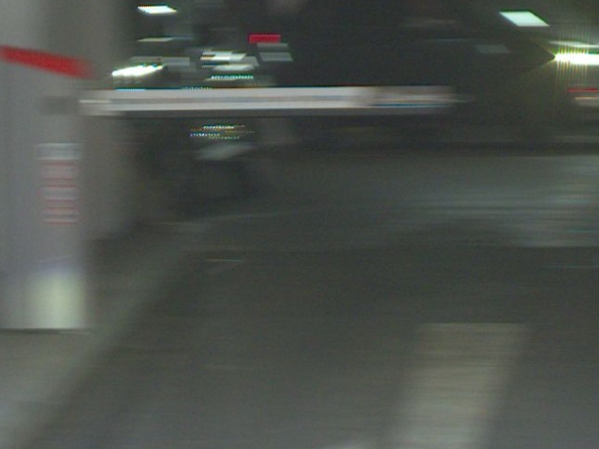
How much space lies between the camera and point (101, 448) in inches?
420

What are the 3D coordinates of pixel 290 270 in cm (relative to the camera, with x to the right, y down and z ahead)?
(-4, 23, 1594)

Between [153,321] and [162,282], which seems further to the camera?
[162,282]

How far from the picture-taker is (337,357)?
12.9 m

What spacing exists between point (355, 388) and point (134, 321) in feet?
4.75

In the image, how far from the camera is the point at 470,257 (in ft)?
54.0

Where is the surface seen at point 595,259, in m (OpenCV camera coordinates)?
(1.49, 0.17, 16.17)

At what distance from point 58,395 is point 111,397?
752mm

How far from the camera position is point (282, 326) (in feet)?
45.5

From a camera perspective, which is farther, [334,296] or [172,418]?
[334,296]

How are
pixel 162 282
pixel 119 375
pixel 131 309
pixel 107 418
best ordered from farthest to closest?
pixel 162 282, pixel 131 309, pixel 119 375, pixel 107 418

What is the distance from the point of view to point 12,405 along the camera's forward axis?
1089 cm

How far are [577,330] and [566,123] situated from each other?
1618 cm

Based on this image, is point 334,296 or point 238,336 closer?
point 238,336

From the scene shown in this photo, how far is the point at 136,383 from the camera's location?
12149 millimetres

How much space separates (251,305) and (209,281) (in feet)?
2.62

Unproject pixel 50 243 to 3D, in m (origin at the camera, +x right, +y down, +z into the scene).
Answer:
(-0.97, 0.07, 12.46)

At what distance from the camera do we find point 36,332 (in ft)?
40.9

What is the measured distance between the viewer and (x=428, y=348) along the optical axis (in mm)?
13058

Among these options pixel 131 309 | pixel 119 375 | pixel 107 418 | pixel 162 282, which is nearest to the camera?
pixel 107 418

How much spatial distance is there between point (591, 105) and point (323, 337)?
55.2 ft

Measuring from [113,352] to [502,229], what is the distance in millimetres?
6653

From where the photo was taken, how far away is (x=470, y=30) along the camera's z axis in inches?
1187
